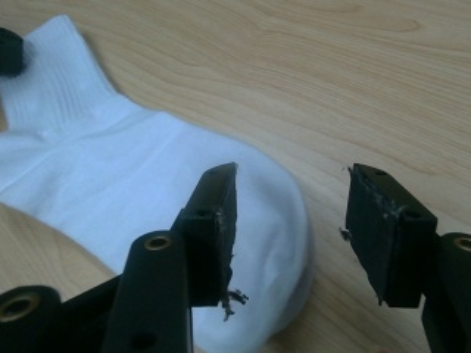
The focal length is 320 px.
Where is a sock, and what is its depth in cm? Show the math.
Pixel: (96, 162)
Edge pixels: (100, 257), (195, 126)
Size in pixels = √((195 - 100)² + (257 - 126)²) = 162 px
True size ≈ 8.1 cm
Depth = focal length · true size / size in pixels = 320 · 8.1 / 162 = 16.0 cm
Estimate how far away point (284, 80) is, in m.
0.195
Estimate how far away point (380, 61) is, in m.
0.190
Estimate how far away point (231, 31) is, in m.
0.226
